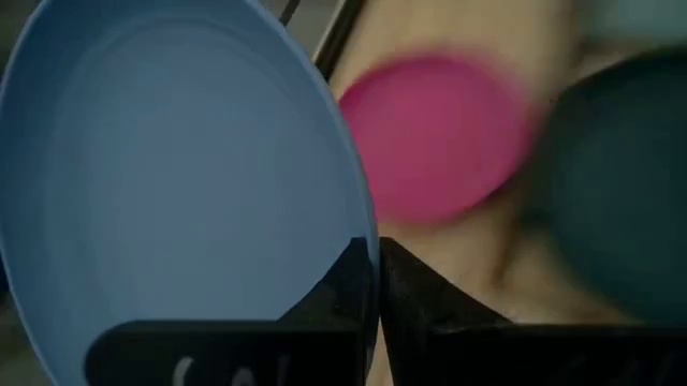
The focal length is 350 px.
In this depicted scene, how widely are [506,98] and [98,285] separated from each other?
0.350 m

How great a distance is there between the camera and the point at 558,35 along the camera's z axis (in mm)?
364

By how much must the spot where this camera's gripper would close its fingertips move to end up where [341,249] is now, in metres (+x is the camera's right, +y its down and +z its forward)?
(-0.012, -0.001, 0.010)

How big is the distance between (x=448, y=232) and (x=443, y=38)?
0.241m

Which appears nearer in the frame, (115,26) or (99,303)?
(115,26)

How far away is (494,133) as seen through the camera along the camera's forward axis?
332 mm

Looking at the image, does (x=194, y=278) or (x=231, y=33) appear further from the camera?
(x=194, y=278)

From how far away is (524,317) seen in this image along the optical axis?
277 millimetres

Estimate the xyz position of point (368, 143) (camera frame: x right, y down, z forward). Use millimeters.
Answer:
(25, -58, 380)

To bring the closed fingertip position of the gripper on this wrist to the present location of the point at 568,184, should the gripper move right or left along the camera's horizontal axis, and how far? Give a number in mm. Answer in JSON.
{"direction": "right", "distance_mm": 140}

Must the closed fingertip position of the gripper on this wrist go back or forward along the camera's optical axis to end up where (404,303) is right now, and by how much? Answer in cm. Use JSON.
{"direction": "back", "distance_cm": 3.7}

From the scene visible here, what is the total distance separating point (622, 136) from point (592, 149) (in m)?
0.021

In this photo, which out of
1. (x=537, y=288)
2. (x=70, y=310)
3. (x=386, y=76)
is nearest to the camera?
(x=70, y=310)

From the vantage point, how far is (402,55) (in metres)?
0.391

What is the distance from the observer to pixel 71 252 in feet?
0.560

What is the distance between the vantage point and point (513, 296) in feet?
0.936

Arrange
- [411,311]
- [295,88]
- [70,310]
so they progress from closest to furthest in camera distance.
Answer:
[411,311] < [295,88] < [70,310]

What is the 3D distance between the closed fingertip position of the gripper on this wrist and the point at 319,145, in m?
0.042

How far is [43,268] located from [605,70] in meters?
0.364

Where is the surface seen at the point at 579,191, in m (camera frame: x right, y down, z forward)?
(0.156, -0.003, 0.230)

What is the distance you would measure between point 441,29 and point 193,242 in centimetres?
39.3

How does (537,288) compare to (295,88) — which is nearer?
(295,88)

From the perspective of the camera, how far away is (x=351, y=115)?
393 mm

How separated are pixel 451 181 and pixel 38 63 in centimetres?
30.0

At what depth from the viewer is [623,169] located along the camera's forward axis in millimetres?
227

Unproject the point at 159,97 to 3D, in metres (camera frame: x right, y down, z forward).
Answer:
(-0.078, -0.042, 0.145)

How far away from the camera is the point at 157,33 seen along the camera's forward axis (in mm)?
137
